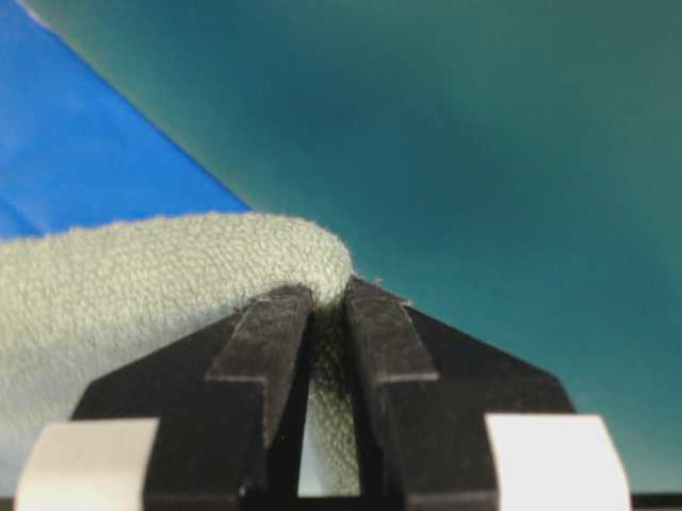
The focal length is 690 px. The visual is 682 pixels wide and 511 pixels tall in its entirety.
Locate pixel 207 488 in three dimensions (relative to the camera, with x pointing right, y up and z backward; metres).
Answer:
(-0.014, -0.024, -0.074)

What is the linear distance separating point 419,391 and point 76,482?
4.1 cm

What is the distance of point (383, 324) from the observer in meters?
0.115

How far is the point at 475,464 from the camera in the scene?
0.077 metres

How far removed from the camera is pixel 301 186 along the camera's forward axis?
514 millimetres

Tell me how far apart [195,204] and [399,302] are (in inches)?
18.54

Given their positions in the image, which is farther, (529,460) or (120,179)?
(120,179)

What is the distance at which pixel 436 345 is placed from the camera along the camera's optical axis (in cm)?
10.3

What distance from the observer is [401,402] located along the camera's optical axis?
0.084 m

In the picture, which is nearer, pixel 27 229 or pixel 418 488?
pixel 418 488

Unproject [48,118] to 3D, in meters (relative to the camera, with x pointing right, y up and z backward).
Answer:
(-0.259, 0.132, -0.621)

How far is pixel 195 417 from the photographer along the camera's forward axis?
0.080 metres

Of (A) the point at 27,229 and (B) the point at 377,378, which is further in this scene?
(A) the point at 27,229

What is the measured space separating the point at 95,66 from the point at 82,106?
0.159 feet

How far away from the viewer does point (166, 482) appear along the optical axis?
7.7cm

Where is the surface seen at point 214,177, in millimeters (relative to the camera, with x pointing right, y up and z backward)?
(-106, 76, -600)

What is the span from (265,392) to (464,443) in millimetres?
26

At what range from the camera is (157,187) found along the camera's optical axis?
584 mm

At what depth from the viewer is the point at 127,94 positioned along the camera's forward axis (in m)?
0.634

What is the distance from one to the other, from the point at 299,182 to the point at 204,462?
0.443 meters

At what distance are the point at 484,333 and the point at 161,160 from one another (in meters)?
0.321
